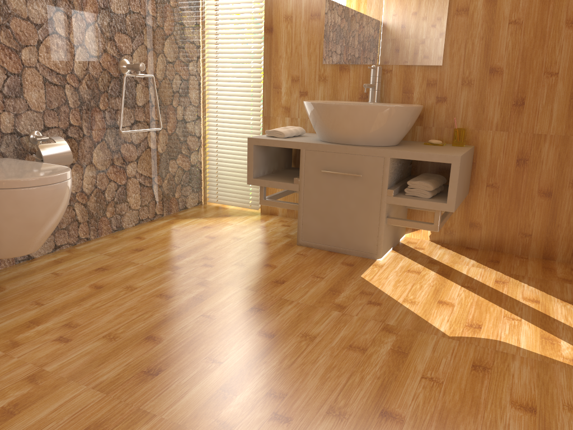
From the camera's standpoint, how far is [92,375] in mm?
1485

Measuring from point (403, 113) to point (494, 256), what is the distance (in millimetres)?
937

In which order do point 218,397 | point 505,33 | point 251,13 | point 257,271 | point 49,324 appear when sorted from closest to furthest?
point 218,397
point 49,324
point 257,271
point 505,33
point 251,13

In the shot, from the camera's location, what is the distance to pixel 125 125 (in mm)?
2791

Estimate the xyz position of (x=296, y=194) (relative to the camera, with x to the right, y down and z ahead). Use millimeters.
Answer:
(64, -134, 3253)

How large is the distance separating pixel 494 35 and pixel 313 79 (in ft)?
3.37

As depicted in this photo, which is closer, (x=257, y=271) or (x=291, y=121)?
(x=257, y=271)

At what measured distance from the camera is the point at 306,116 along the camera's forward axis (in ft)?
10.2

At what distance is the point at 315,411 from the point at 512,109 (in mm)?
1962

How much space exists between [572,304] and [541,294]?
5.0 inches

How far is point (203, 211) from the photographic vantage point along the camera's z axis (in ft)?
11.2

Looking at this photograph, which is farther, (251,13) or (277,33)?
(251,13)

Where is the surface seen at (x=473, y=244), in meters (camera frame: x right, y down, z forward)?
(1.06, 0.17, 2.81)

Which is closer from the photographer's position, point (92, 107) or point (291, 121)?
point (92, 107)

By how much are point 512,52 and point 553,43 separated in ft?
0.59

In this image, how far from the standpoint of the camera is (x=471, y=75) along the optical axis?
2.62 metres

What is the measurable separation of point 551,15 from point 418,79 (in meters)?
0.69

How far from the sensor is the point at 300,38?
301cm

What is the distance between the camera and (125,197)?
287 centimetres

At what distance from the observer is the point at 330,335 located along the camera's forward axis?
5.82ft

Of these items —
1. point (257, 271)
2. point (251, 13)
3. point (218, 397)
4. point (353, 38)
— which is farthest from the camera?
point (251, 13)

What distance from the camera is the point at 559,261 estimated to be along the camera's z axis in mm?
2625

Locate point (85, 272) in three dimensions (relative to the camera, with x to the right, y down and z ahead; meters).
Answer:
(-0.92, 0.26, 2.27)
